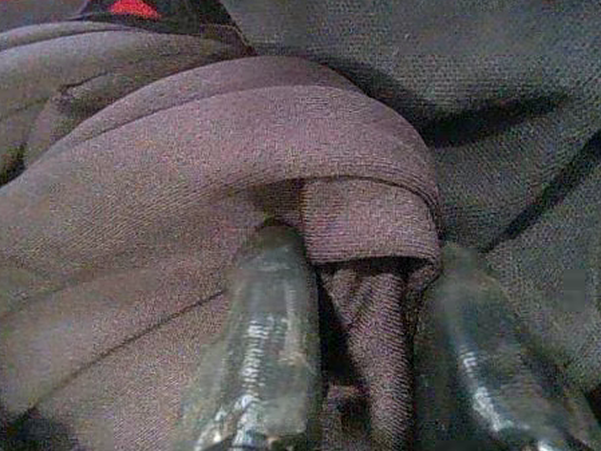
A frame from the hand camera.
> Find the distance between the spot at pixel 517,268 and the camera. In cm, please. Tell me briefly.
Measured from the camera, the spot at pixel 517,268 is 10.1cm away.
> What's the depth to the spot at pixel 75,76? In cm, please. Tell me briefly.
The spot at pixel 75,76 lies at roughly 11.3cm from the camera.
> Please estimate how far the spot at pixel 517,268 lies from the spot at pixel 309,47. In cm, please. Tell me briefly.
Going straight from the spot at pixel 517,268 to the spot at pixel 309,47 covers 5.7cm.
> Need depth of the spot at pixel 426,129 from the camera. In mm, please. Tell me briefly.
The depth of the spot at pixel 426,129 is 100mm.
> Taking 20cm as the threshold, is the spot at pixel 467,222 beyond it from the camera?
No
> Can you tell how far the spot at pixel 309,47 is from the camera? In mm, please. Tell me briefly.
Looking through the camera, the spot at pixel 309,47 is about 103mm away.
